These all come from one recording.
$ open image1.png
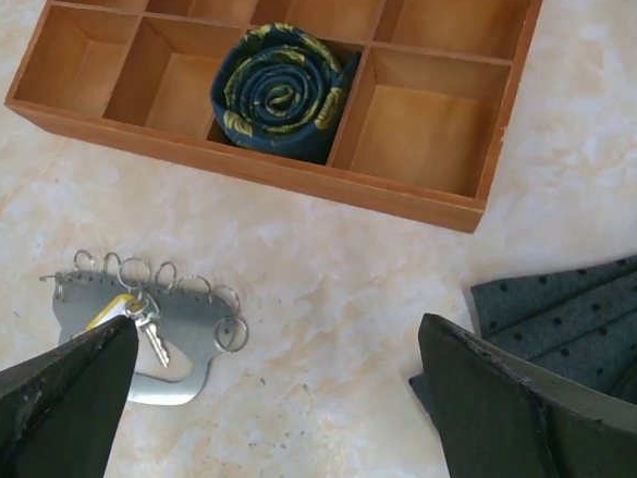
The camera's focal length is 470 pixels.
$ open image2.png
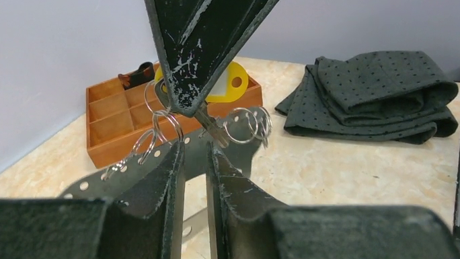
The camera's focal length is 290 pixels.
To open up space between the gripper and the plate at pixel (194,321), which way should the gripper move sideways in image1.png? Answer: Right
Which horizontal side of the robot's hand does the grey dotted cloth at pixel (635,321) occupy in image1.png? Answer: Right
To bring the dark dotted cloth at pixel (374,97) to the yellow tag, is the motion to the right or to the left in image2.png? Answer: Left
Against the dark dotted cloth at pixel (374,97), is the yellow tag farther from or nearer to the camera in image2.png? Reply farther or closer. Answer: Closer
